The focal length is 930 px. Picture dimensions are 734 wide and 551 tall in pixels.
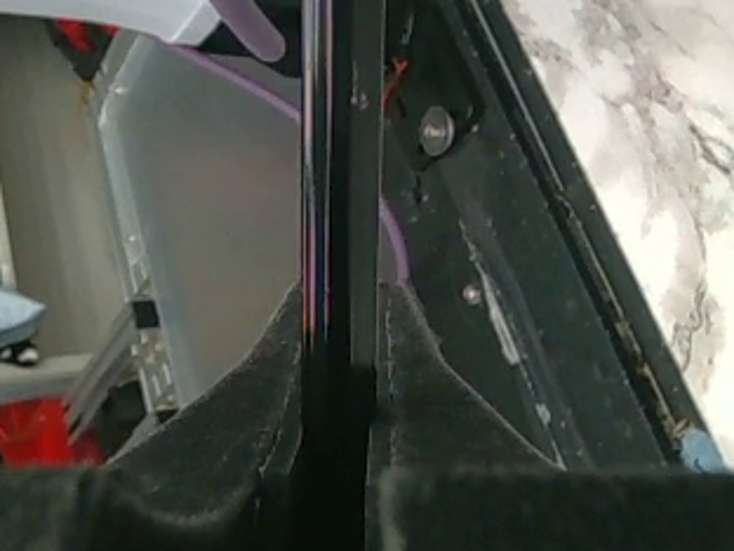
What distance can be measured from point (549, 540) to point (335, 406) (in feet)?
0.207

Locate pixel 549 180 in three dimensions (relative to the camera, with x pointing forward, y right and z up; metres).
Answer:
(0.500, 0.100, 0.052)

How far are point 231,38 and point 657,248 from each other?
0.829 ft

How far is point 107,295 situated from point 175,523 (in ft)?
8.266

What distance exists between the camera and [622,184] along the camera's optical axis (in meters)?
0.456

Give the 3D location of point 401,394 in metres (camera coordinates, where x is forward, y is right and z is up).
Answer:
(0.097, 0.004, -0.012)

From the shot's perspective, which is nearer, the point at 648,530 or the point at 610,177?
the point at 648,530

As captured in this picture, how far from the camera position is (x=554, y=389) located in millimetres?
502

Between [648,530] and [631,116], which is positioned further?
[631,116]

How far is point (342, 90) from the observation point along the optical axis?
8.7 cm

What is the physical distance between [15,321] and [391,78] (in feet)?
5.461

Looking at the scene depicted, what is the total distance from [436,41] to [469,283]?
5.91 inches

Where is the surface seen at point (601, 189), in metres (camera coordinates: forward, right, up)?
(0.466, 0.119, 0.044)

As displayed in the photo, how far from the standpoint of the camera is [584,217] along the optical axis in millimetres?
480

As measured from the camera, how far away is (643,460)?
0.457 m

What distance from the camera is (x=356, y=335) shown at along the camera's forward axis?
0.094 meters

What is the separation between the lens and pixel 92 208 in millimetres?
2572

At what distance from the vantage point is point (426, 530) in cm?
3.4

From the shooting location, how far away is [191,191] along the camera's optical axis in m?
0.870

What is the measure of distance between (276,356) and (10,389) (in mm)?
2015
